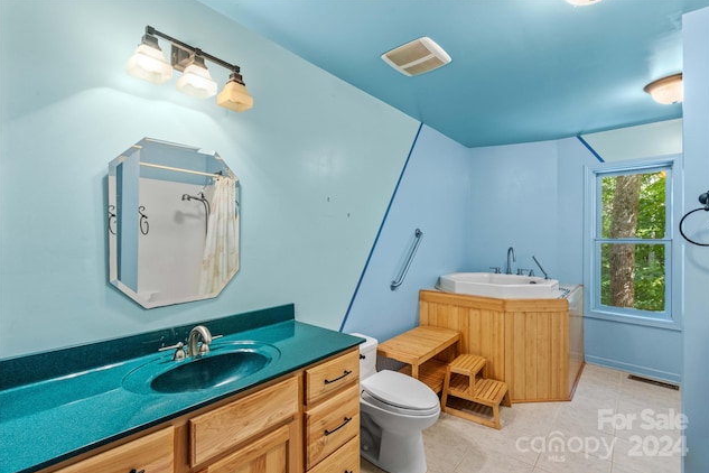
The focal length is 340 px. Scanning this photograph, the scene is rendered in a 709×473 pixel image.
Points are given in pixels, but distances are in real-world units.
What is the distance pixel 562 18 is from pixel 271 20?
1452 millimetres

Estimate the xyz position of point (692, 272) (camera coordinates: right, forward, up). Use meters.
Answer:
(1.52, 1.51, -0.16)

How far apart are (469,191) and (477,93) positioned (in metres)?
1.86

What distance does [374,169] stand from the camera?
8.77 ft

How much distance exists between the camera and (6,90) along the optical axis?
1106 mm

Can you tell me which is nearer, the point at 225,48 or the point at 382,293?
the point at 225,48

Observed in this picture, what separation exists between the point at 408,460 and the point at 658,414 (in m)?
2.18

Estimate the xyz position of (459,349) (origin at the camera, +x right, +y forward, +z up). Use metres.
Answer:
(0.95, 3.05, -1.02)

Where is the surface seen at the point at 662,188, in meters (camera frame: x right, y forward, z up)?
(3.04, 3.32, 0.47)

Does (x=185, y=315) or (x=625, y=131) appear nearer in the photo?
(x=185, y=315)

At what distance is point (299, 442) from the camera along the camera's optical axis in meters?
1.36

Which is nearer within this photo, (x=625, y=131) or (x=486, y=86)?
(x=486, y=86)

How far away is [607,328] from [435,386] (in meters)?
2.19

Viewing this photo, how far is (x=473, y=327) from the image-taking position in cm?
299

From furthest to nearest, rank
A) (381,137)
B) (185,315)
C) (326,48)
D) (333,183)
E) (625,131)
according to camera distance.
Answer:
(625,131) > (381,137) > (333,183) > (326,48) > (185,315)

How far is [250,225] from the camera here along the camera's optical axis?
181cm

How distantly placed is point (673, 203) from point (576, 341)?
5.27 feet

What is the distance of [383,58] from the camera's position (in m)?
2.03

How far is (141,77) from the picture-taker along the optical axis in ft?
4.30

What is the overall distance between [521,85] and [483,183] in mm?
1858

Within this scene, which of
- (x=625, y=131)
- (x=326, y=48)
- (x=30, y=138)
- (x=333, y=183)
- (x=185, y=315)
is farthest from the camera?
(x=625, y=131)

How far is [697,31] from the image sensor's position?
1515 mm

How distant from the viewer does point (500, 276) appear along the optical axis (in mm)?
3803
